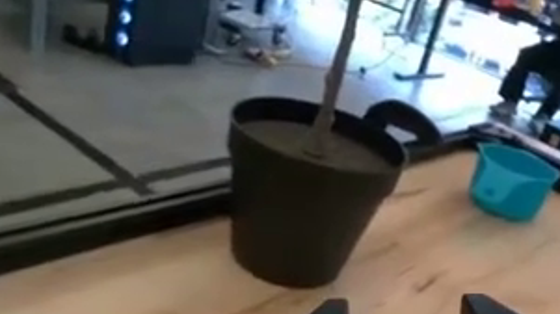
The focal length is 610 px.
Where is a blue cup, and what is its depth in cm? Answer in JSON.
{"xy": [514, 181], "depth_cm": 60.0}
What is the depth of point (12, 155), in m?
2.15
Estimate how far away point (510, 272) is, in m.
0.53
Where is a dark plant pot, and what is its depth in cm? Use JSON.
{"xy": [307, 201], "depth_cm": 37.0}
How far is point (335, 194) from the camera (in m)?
0.37
